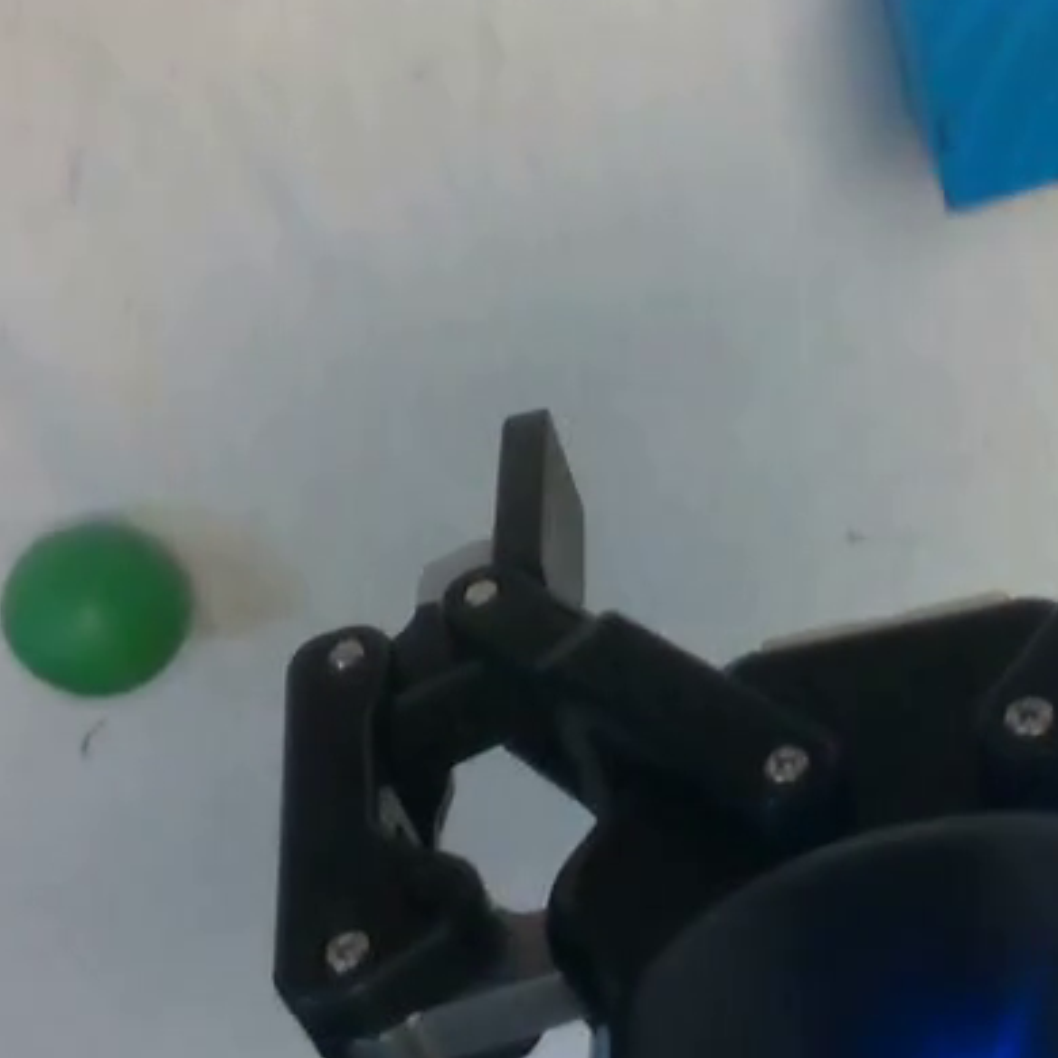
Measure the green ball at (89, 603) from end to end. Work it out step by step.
Real size ≈ 4.3 cm
Edges: (14, 566), (176, 647)
Size in pixels = sqrt((176 - 14)^2 + (647 - 566)^2) = 181 px
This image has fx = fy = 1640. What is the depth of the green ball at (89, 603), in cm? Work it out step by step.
Depth = focal length * real size / size in pixels = 1640 * 4.3 / 181 = 39.0 cm
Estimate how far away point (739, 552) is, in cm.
44.6
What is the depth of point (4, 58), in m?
0.356
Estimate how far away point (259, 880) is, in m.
0.523
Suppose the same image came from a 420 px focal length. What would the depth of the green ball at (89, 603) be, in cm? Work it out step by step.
Depth = focal length * real size / size in pixels = 420 * 4.3 / 181 = 10.0 cm
